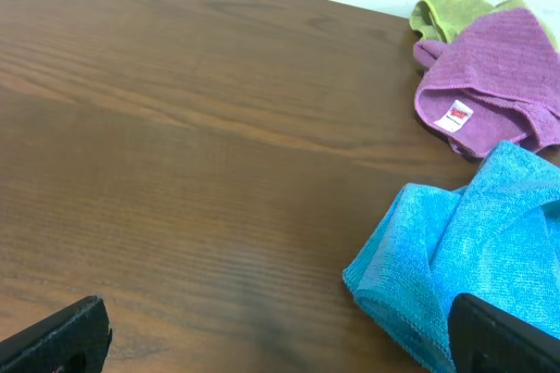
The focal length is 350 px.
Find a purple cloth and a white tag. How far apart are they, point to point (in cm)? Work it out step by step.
Purple cloth: pixel (499, 71), depth ≈ 33.4 cm
White tag: pixel (458, 114), depth ≈ 34.2 cm
Offset in the image plane ≈ 5.4 cm
Depth offset = 34.2 − 33.4 = 0.8 cm
Total distance = √(offset in the image plane² + depth offset²) = √(5.4² + 0.8²) = 5.5 cm
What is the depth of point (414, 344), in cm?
19.8
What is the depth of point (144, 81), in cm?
34.1
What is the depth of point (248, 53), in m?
0.403
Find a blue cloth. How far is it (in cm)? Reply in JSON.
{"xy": [483, 239], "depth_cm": 21.2}
